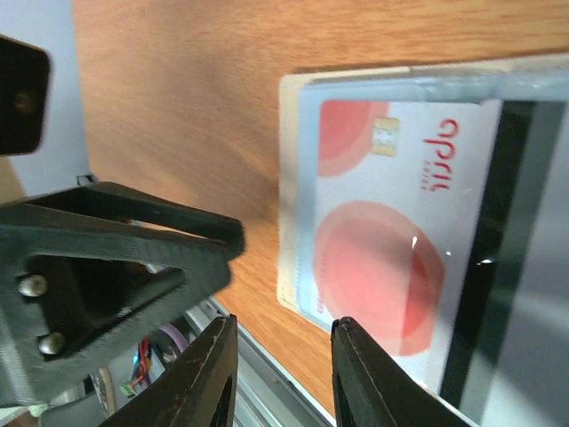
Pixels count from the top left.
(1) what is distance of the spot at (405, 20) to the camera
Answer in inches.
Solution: 4 in
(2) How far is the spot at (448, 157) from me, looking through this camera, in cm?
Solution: 9 cm
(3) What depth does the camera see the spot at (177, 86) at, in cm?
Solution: 23 cm
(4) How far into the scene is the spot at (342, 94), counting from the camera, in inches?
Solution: 5 in
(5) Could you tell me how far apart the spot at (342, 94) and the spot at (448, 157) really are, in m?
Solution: 0.04 m
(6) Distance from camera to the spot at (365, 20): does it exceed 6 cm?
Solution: Yes
